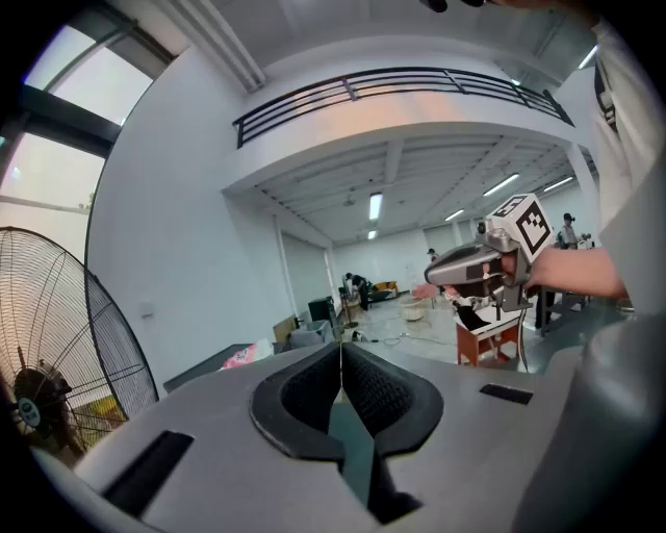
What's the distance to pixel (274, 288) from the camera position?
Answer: Approx. 7.1 feet.
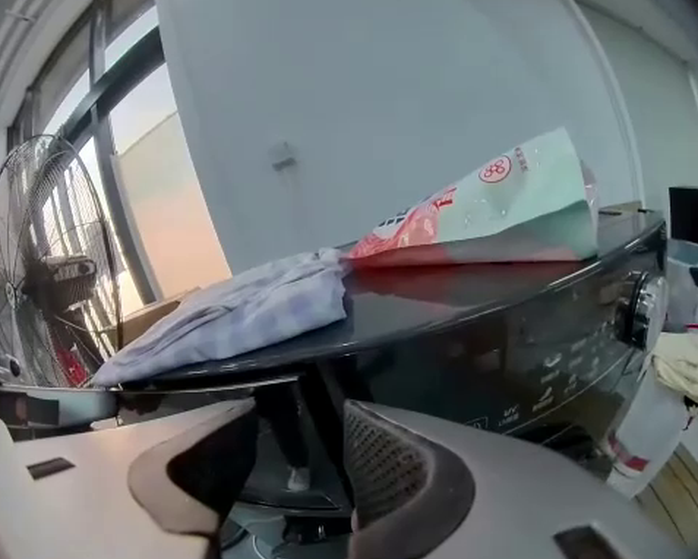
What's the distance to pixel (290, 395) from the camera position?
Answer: Approx. 0.3 feet.
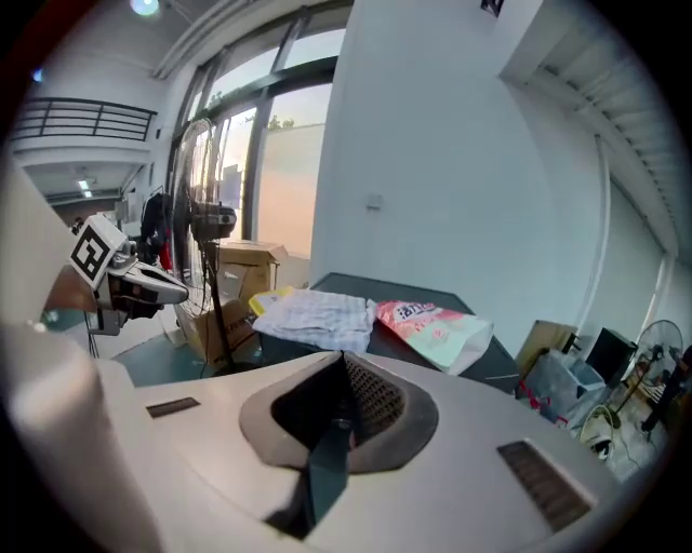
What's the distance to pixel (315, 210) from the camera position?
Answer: Approx. 3.3 feet.
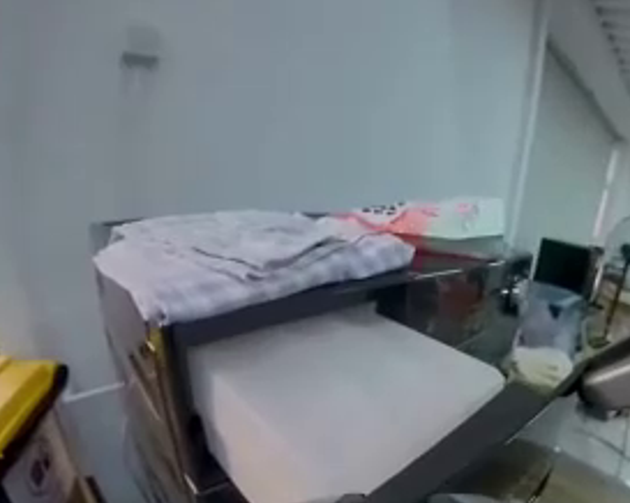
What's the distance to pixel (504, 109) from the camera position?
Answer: Approx. 5.6 feet.
